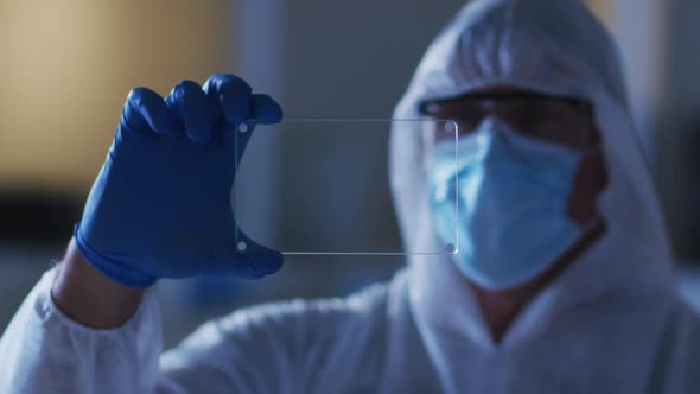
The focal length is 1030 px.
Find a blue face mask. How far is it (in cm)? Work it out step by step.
Pixel: (504, 203)
Endpoints: (483, 121), (523, 281)
Apparent size = √((523 − 483)² + (281 − 121)²) = 165 px
Physical size ≈ 13.0 cm
Distance = focal length × physical size ÷ apparent size = 1030 × 13.0 ÷ 165 = 81.2 cm
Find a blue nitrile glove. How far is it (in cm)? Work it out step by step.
Pixel: (176, 185)
Endpoints: (133, 285), (223, 76)
Apparent size = √((223 − 133)² + (285 − 76)²) = 228 px
Physical size ≈ 14.6 cm
Distance = focal length × physical size ÷ apparent size = 1030 × 14.6 ÷ 228 = 66.0 cm
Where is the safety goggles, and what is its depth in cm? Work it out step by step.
Pixel: (519, 115)
Endpoints: (420, 107), (591, 121)
Apparent size = √((591 − 420)² + (121 − 107)²) = 172 px
Physical size ≈ 13.9 cm
Distance = focal length × physical size ÷ apparent size = 1030 × 13.9 ÷ 172 = 83.2 cm
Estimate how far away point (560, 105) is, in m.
0.832
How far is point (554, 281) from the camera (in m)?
0.840
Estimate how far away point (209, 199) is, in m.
0.672
